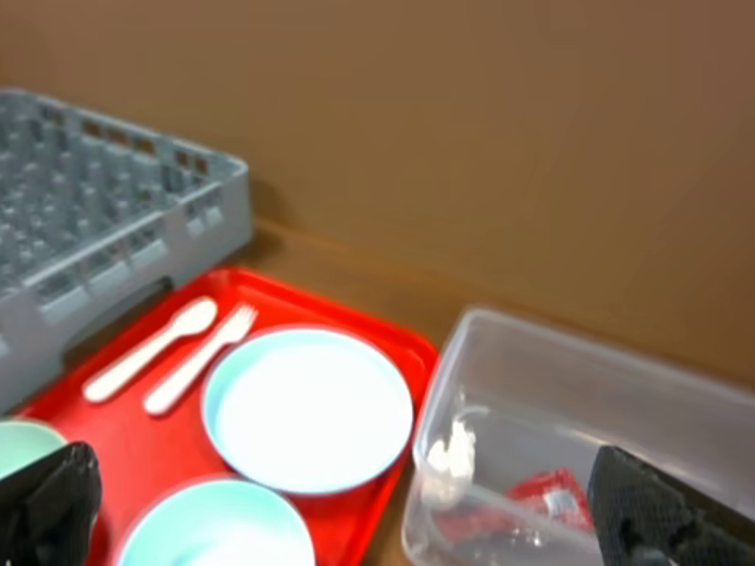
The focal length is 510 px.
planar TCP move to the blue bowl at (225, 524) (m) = left: 0.084, then down: 0.232
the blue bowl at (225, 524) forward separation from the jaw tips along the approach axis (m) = 0.181
